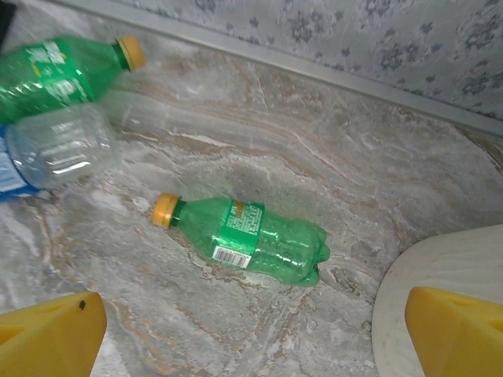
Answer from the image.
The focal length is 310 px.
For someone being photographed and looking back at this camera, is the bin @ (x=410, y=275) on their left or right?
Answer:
left
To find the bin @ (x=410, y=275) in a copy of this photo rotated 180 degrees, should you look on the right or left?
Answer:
left
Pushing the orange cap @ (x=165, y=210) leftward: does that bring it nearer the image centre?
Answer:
no
